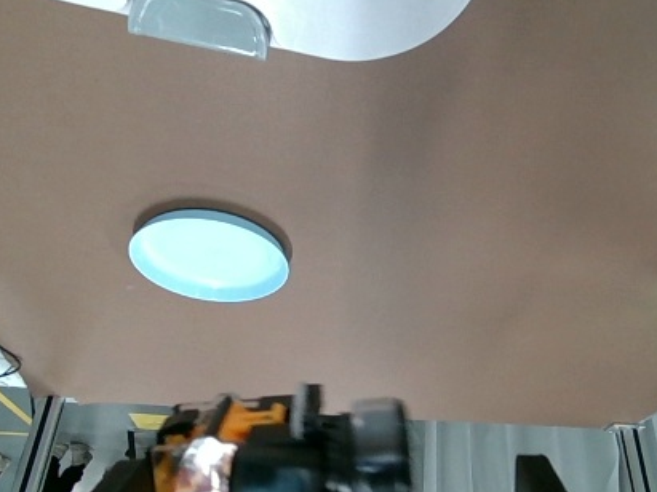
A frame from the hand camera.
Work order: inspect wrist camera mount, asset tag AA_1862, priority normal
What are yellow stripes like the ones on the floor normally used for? They are normally used to mark out areas or walkways on a floor.
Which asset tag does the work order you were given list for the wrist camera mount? The asset tag listed is AA_1862.
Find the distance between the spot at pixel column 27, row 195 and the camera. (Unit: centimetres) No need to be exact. 67 centimetres.
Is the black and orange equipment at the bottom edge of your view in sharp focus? No, it looks somewhat blurry.
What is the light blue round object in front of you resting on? A plain brown tabletop
